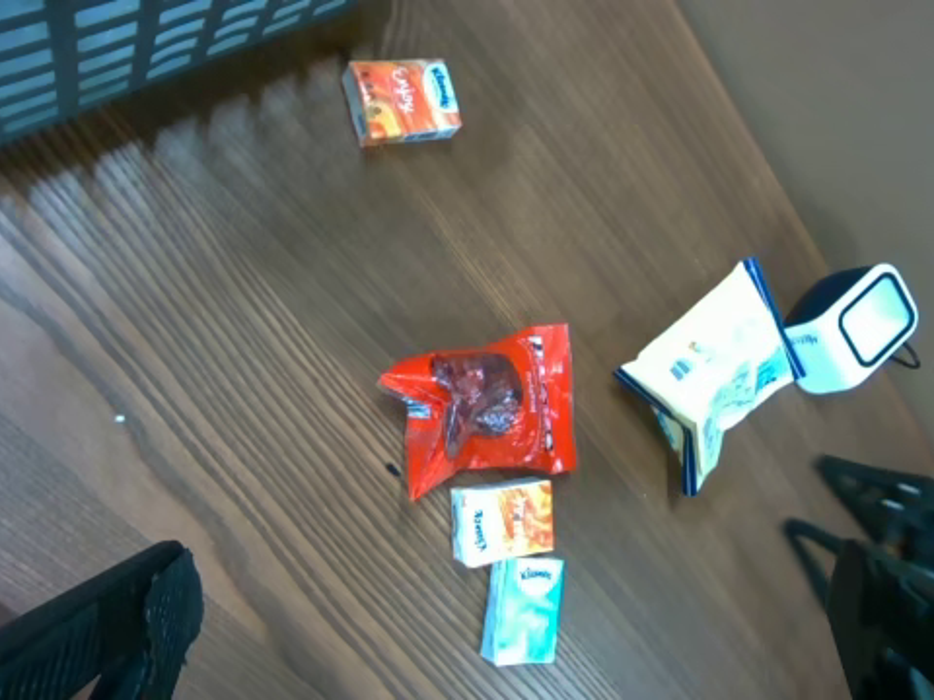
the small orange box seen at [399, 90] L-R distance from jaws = 0.08 metres left.
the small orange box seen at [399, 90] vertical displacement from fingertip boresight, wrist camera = 0.04 metres up.
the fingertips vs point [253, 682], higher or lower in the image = Higher.
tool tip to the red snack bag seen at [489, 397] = 0.33 metres.
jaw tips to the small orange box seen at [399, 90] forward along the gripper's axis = 0.40 metres.
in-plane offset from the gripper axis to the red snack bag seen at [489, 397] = 0.02 metres left; 0.14 metres down.
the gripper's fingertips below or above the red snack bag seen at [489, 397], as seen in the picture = Below.
